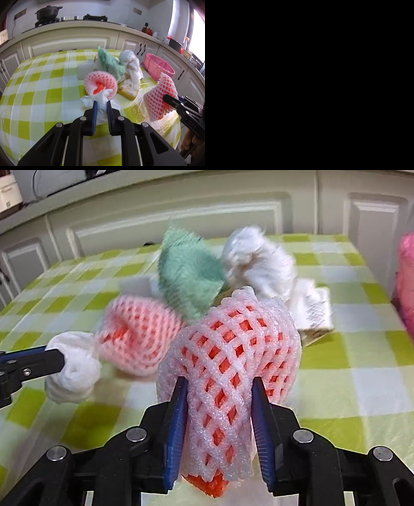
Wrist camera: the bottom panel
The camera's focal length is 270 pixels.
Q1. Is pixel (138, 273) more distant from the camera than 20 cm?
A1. Yes.

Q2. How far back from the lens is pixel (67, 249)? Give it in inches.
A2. 27.5 in.

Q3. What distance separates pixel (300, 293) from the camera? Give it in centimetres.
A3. 26.2 cm.

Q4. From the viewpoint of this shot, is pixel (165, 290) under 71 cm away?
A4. Yes.

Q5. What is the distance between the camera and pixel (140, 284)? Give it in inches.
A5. 12.8 in.

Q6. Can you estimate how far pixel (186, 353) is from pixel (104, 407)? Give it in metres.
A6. 0.188 m.

